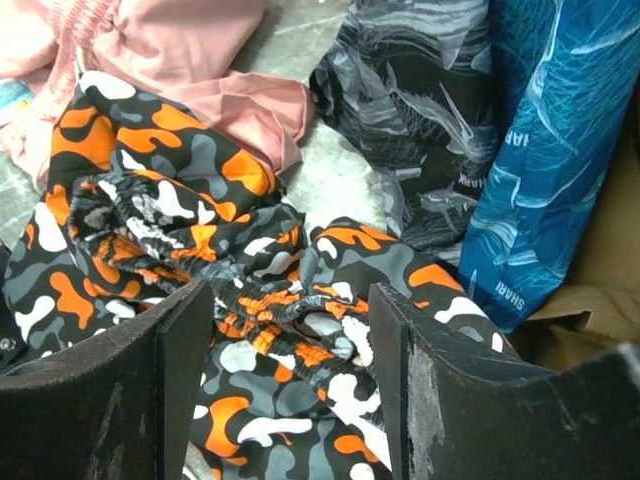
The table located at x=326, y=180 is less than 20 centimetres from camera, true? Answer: no
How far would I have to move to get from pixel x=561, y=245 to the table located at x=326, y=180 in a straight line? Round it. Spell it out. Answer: twenty-one centimetres
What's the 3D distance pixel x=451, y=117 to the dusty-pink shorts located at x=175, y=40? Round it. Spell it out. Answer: twenty-nine centimetres
